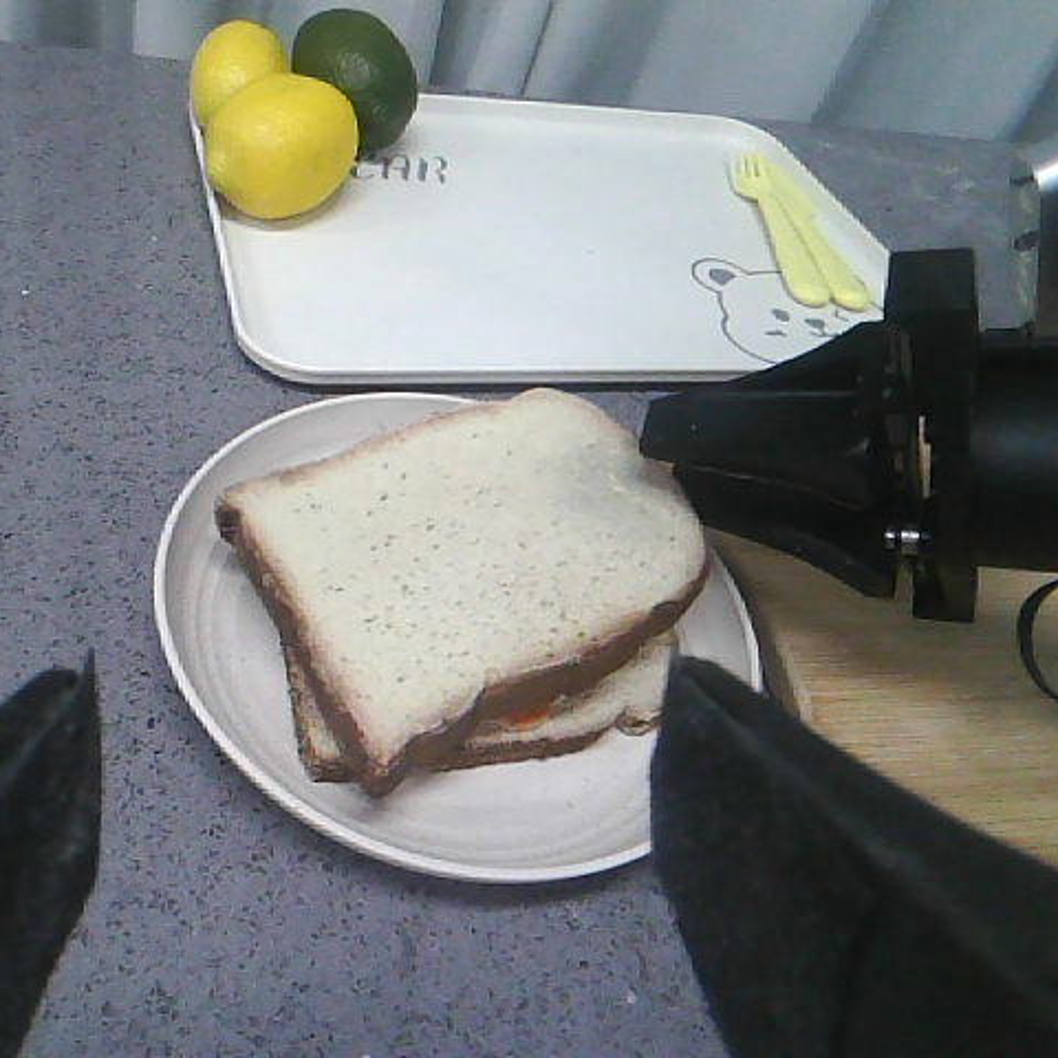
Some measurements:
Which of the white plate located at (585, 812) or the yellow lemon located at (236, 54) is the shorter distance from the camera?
The white plate
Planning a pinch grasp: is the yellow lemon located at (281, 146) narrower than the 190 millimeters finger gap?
Yes
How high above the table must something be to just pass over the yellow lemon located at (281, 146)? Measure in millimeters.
60 millimeters
